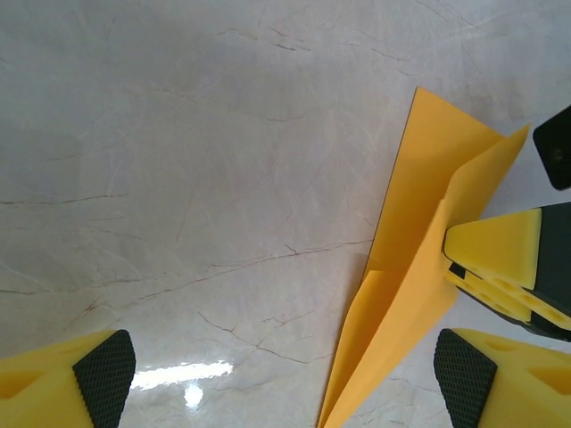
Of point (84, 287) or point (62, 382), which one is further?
point (84, 287)

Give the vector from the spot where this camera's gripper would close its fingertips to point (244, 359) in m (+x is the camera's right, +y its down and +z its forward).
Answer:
(-0.015, 0.021, 0.042)

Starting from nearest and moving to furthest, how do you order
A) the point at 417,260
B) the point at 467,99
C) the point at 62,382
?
the point at 62,382, the point at 417,260, the point at 467,99

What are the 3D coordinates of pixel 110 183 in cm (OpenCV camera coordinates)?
(-4.9, -0.9, 10.1)

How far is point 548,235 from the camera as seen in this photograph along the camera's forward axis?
5.64 inches

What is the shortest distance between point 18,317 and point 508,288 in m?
0.185

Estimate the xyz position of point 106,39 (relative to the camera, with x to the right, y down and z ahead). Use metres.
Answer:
(-0.048, -0.049, 0.096)

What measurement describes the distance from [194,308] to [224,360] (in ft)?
0.084

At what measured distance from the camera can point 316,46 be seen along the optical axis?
13.9cm

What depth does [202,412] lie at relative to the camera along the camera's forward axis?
127 millimetres

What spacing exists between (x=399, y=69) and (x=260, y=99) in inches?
3.31

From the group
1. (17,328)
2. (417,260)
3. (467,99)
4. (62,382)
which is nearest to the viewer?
(62,382)

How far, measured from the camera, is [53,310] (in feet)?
0.314

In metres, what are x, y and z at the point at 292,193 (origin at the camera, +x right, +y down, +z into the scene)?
(0.005, -0.009, 0.140)

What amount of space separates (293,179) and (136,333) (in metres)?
0.078

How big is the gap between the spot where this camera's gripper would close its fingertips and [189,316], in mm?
42

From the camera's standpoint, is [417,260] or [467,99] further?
[467,99]

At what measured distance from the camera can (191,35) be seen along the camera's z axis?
0.110 metres

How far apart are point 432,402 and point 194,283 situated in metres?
0.192

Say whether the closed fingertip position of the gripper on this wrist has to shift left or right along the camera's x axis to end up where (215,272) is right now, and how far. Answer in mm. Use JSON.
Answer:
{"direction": "left", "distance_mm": 24}

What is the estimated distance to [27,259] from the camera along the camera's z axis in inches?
3.59

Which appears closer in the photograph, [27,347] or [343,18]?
[27,347]

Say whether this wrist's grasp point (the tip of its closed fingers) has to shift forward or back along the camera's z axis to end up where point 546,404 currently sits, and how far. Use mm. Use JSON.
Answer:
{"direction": "back", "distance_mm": 36}

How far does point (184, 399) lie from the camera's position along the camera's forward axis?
4.79 inches

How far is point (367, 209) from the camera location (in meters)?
0.167

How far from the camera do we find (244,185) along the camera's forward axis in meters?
0.127

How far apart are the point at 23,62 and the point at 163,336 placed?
3.43 inches
